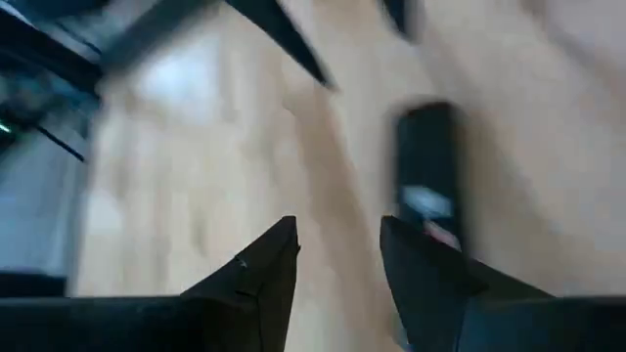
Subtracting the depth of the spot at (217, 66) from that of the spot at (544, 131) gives -17.3 centimeters.
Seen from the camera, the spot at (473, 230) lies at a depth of 16.6 centimeters.
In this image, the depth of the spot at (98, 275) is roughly 31.8 centimeters.
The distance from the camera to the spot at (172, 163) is 31.7 centimeters.
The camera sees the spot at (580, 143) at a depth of 15.5 centimeters.
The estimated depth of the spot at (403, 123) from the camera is 18.9 centimeters.
